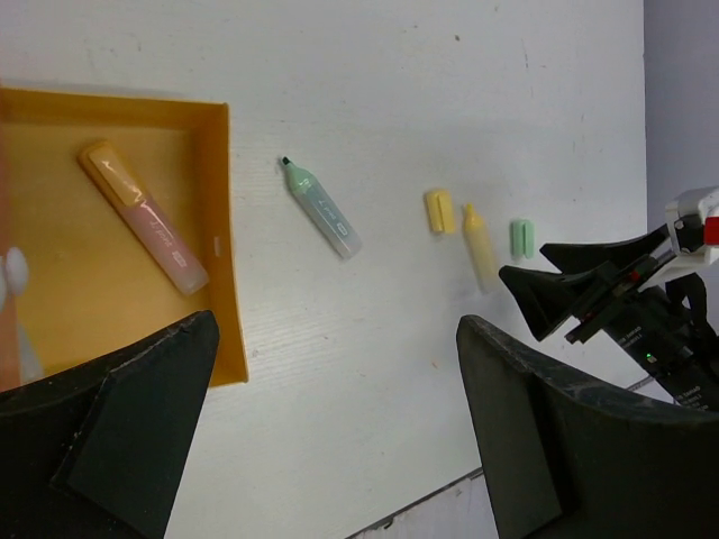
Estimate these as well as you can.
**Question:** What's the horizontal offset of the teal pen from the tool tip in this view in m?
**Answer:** Left 0.033 metres

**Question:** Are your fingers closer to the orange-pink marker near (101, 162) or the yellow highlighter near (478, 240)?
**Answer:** The orange-pink marker

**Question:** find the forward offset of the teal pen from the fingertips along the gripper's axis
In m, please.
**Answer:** 0.204 metres

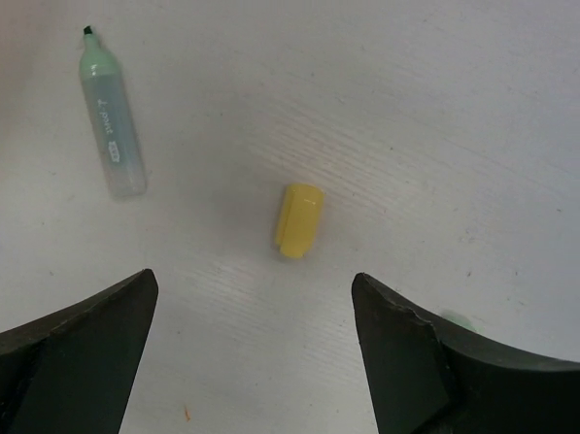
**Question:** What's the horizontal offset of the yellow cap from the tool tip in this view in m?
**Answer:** Right 0.025 metres

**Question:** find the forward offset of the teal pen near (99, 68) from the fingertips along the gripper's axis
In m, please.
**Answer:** 0.141 metres

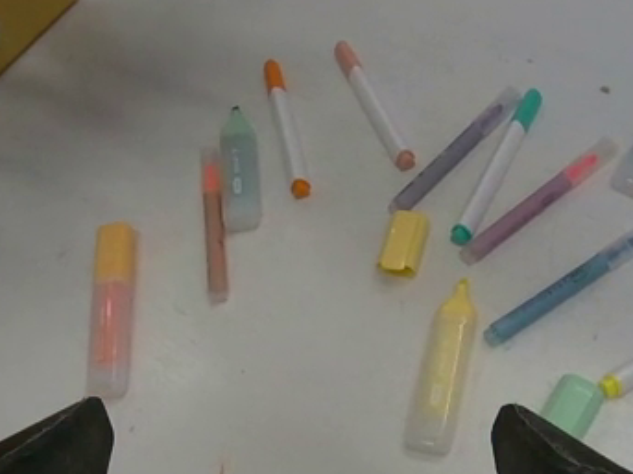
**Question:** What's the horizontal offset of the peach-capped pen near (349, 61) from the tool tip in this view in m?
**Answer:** Right 0.017 metres

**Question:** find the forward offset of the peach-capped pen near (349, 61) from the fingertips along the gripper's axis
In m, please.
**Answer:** 0.396 metres

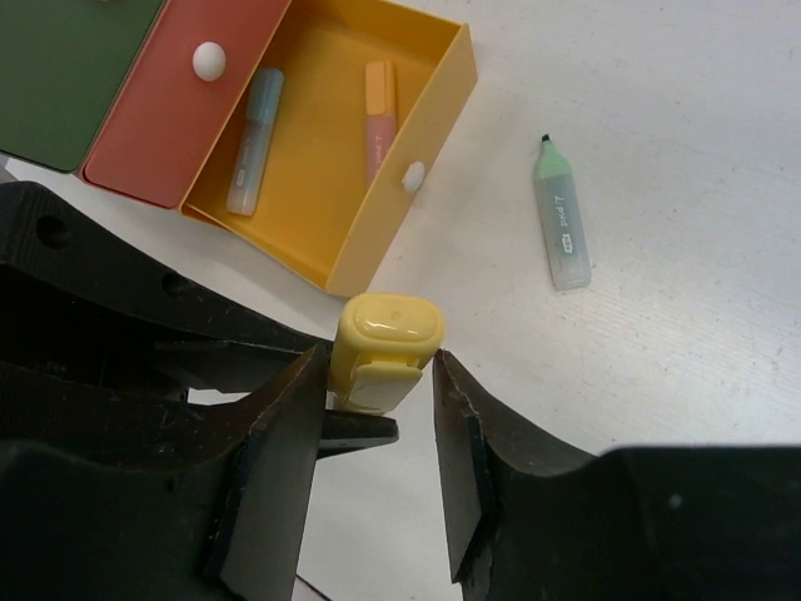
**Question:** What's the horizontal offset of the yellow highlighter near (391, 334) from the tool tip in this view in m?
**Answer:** Right 0.004 metres

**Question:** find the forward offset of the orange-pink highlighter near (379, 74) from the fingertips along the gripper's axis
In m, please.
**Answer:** 0.272 metres

